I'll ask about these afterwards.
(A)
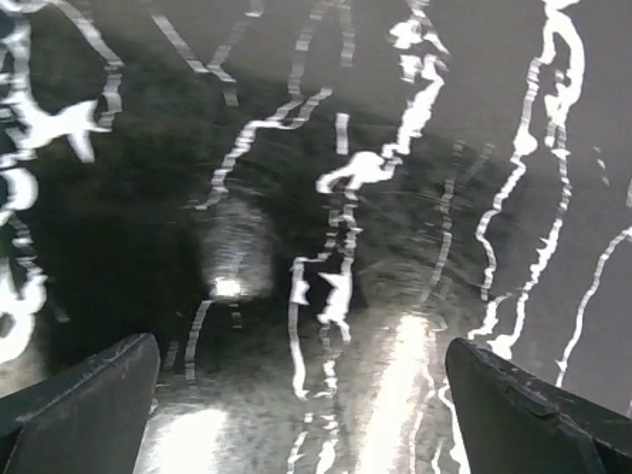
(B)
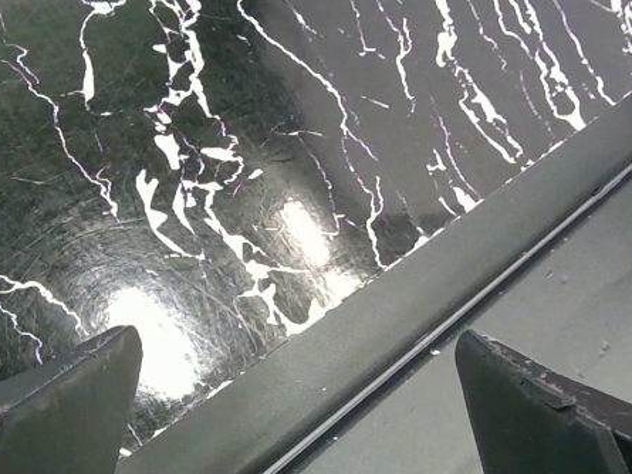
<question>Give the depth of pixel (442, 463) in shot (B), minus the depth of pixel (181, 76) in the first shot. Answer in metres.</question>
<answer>0.087</answer>
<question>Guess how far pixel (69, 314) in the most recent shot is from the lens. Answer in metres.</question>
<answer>0.186</answer>
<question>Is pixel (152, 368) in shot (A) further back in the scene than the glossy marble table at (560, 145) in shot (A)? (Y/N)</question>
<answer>N.</answer>
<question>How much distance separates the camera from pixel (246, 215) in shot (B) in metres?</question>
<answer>0.223</answer>
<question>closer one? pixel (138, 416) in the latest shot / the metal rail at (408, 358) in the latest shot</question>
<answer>pixel (138, 416) in the latest shot</answer>
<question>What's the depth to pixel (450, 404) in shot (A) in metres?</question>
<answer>0.188</answer>
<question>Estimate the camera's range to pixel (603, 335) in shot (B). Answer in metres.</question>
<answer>0.292</answer>
